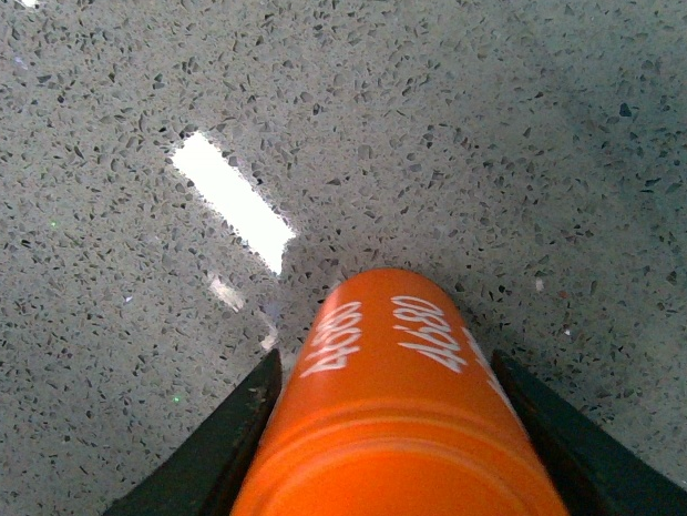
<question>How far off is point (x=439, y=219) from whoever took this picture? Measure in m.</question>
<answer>approx. 0.125 metres</answer>
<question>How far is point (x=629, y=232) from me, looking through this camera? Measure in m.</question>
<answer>approx. 0.122 metres</answer>
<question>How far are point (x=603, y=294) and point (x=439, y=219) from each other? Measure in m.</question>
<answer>approx. 0.052 metres</answer>
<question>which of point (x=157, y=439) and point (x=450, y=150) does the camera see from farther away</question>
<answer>point (x=157, y=439)</answer>
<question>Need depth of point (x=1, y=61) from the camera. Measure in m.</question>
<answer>approx. 0.126 metres</answer>
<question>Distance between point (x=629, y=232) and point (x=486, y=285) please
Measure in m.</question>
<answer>approx. 0.041 metres</answer>
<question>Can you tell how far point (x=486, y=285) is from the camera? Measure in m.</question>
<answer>approx. 0.127 metres</answer>
